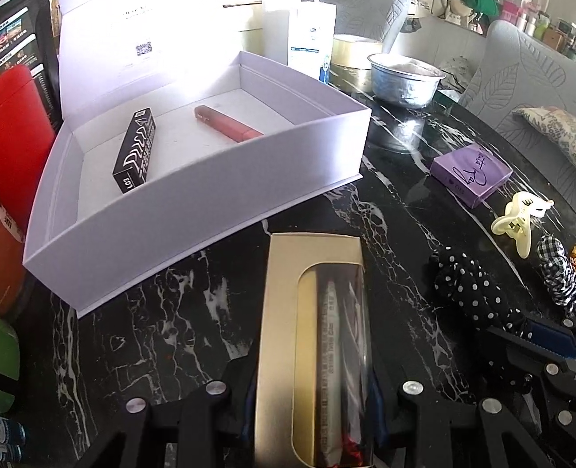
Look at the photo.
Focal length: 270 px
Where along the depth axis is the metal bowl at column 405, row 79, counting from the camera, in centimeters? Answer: 24.9 cm
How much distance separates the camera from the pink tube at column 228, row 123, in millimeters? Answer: 231 mm
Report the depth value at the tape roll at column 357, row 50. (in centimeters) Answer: 37.5 cm
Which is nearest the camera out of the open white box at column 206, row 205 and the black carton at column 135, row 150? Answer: The open white box
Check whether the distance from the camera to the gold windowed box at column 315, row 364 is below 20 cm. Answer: Yes
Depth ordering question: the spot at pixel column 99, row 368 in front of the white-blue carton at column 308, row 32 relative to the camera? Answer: Yes
